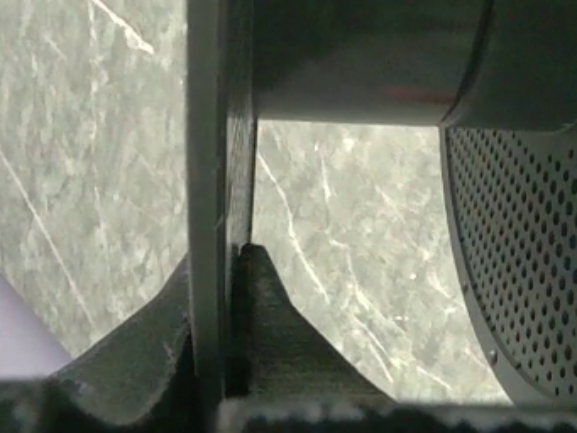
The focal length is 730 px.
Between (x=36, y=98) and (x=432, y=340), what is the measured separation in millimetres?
333

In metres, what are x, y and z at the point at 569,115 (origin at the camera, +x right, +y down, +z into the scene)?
(0.056, -0.020, 0.147)

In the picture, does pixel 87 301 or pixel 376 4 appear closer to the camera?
pixel 376 4

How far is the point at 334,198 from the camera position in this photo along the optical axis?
0.394 metres

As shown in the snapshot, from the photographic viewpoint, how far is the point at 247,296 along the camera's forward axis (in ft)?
0.363

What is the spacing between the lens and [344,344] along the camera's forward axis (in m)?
0.419

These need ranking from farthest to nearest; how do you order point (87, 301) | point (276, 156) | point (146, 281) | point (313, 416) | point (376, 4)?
point (87, 301) → point (146, 281) → point (276, 156) → point (376, 4) → point (313, 416)

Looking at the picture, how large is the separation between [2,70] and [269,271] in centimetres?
48.5

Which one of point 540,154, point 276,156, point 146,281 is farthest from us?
point 146,281

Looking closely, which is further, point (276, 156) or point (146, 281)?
point (146, 281)

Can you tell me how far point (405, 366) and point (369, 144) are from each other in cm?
12.1

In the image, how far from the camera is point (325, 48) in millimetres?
130

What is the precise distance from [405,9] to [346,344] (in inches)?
12.22

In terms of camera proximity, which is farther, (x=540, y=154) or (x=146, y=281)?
(x=146, y=281)

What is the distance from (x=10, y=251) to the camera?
608 millimetres

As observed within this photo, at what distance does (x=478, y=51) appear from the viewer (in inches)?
5.30

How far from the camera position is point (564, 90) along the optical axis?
14.1cm

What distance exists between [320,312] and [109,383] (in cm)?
34.7

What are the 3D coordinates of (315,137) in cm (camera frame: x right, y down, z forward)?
(1.4, -4.2, 39.0)

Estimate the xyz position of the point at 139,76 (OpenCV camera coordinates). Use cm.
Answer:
(-9.5, -8.9, 45.8)

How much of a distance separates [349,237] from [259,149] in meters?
0.072

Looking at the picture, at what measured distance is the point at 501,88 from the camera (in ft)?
0.462

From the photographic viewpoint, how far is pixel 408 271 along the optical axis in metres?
0.378
